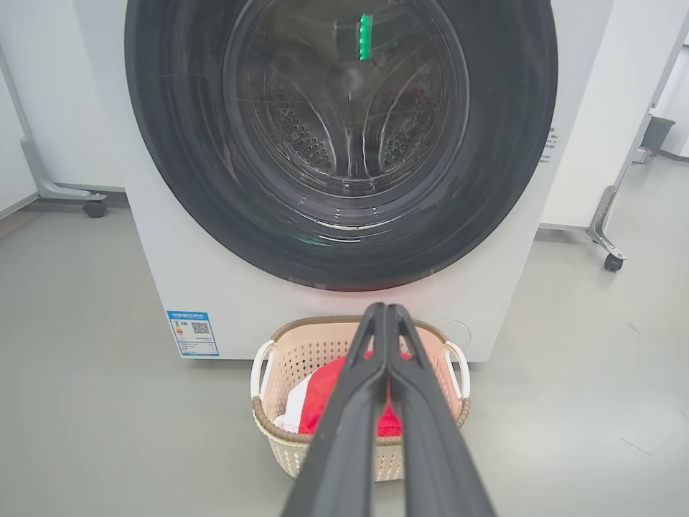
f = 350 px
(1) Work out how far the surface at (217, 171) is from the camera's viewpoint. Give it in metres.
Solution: Roughly 0.495 metres.
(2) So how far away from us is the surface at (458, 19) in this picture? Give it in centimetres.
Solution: Estimated at 38.6 centimetres.
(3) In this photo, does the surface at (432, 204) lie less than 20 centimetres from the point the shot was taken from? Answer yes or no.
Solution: No
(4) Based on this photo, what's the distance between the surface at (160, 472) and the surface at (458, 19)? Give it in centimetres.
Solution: Approximately 67.7 centimetres.
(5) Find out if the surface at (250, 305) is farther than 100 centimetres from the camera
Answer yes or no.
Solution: No
